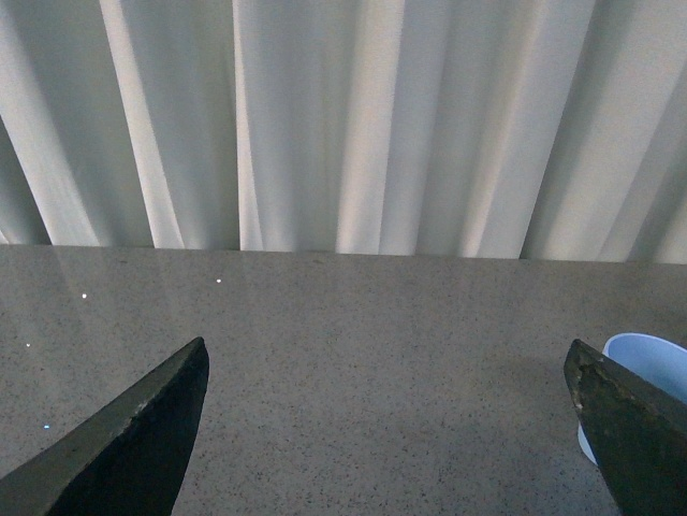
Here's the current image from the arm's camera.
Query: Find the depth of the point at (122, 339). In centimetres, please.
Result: ~47.9 cm
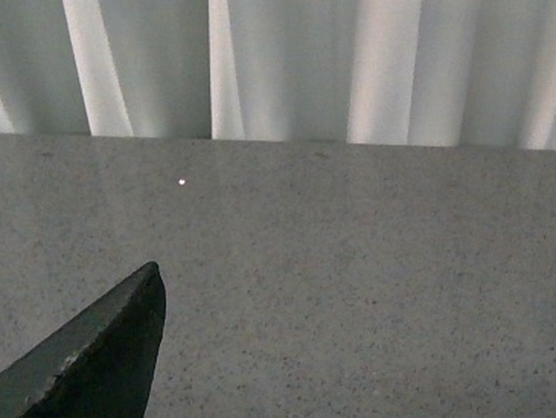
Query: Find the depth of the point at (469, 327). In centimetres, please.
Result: ~43.5 cm
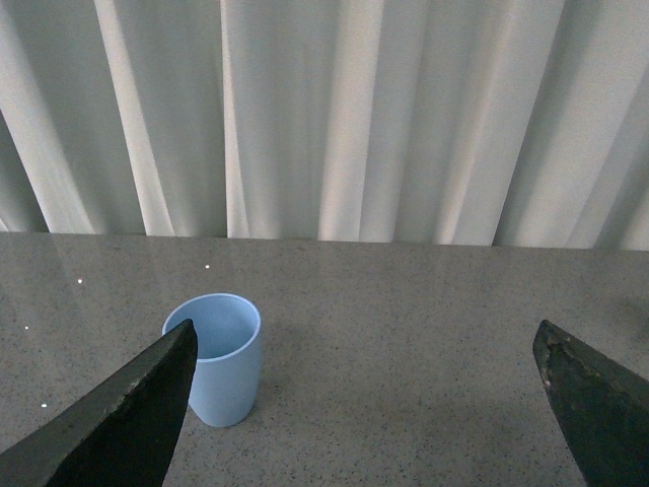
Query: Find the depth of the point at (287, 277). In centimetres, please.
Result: ~56.6 cm
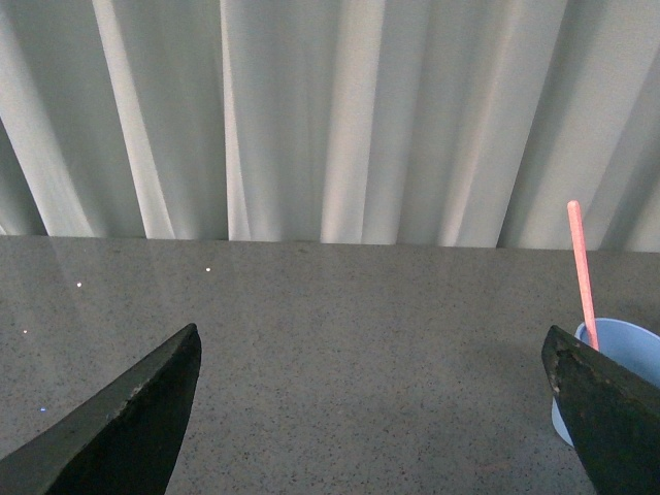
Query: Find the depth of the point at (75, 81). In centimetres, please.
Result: ~54.1 cm
